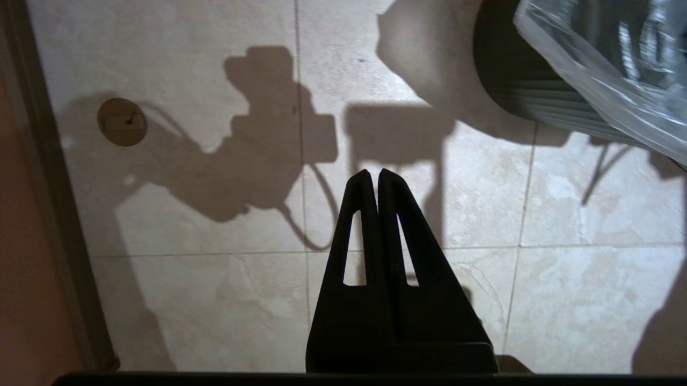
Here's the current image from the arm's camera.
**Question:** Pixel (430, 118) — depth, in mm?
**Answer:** Its depth is about 445 millimeters.

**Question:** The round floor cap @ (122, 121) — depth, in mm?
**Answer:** Its depth is about 435 millimeters.

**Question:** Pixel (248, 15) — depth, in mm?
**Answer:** Its depth is about 408 millimeters.

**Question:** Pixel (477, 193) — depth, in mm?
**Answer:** Its depth is about 473 millimeters.

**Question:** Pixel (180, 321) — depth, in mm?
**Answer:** Its depth is about 518 millimeters.

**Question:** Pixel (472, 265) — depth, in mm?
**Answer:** Its depth is about 503 millimeters.

